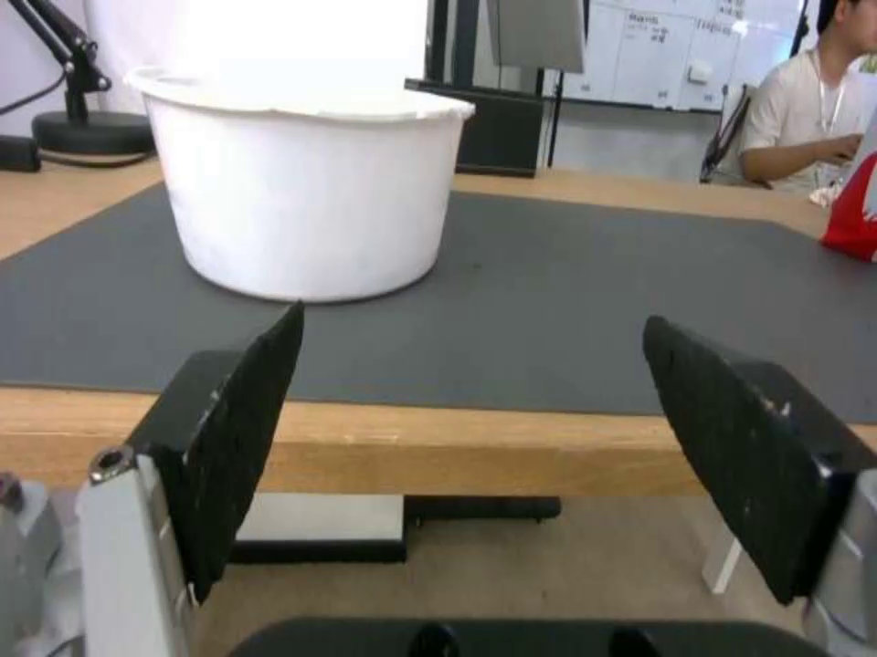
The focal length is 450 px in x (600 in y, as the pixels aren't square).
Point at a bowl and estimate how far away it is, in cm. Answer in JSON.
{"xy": [306, 196], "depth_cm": 25.4}
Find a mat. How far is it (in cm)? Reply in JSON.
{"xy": [567, 301], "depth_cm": 33.6}
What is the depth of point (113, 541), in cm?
6.5
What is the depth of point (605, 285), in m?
0.37
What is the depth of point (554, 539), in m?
1.19
